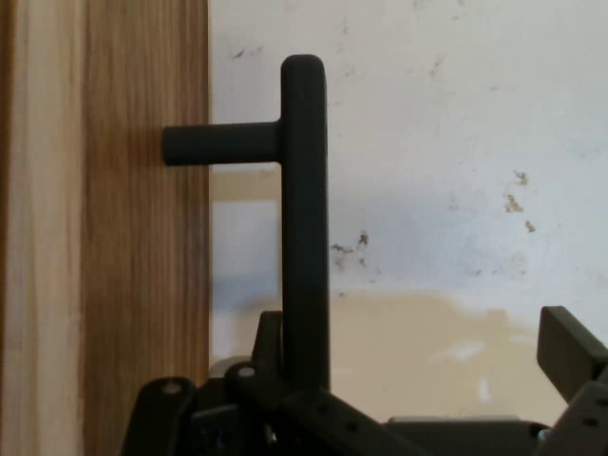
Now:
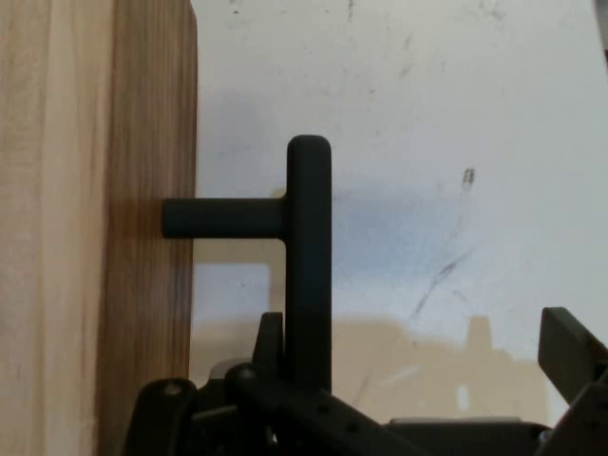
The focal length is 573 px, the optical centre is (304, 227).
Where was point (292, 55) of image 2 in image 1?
out of view
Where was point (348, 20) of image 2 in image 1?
out of view
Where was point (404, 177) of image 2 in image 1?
out of view
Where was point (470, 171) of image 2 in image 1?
out of view
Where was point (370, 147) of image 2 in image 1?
out of view
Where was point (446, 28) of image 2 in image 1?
out of view
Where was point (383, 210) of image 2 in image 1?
out of view
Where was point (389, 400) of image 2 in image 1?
out of view
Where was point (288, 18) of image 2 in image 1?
out of view
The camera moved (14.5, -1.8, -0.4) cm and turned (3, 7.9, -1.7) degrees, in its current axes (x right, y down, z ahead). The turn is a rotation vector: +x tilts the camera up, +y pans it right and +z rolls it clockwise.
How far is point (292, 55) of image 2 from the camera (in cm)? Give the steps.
Match in image 1: out of view, so can't triangulate
Depth by eye ≈ 27.0 cm
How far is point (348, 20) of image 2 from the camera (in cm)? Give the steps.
Match in image 1: out of view, so can't triangulate
Depth by eye ≈ 27.2 cm
